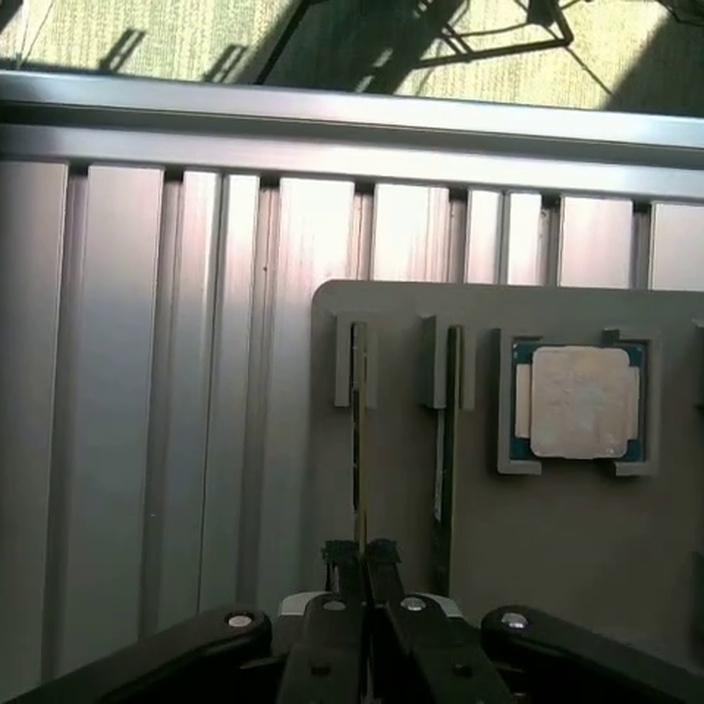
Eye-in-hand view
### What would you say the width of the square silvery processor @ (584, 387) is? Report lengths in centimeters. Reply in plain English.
The physical width of the square silvery processor @ (584, 387) comes out to 4.2 cm.

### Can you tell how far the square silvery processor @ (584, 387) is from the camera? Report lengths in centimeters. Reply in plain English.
From the look of it, the square silvery processor @ (584, 387) is 22.4 cm from the camera.

